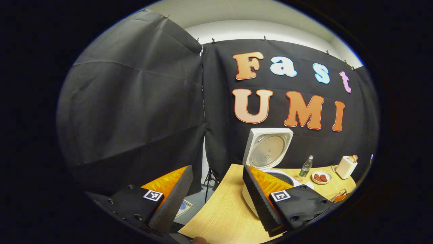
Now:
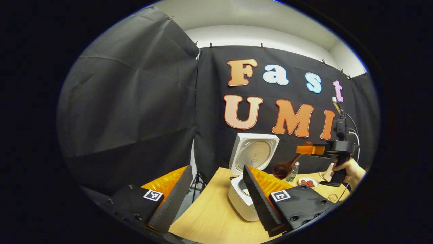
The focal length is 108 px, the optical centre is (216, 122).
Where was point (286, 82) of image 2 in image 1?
[294, 73]
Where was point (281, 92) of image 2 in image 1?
[290, 83]
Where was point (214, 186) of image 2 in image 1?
[227, 183]
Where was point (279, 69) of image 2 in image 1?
[286, 61]
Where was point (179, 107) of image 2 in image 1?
[187, 105]
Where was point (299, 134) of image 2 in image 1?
[312, 126]
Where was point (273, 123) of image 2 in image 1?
[285, 116]
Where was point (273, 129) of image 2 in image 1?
[285, 122]
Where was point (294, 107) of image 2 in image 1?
[304, 99]
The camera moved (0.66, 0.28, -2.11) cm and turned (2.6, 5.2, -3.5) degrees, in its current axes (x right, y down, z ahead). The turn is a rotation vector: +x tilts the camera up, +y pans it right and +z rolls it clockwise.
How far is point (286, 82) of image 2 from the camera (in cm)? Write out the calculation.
Same point in image 1: (294, 73)
Lens distortion: too large to triangulate
Depth ≈ 72.9 cm
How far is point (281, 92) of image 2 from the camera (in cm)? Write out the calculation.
Same point in image 1: (290, 83)
Lens distortion: too large to triangulate
Depth ≈ 74.7 cm
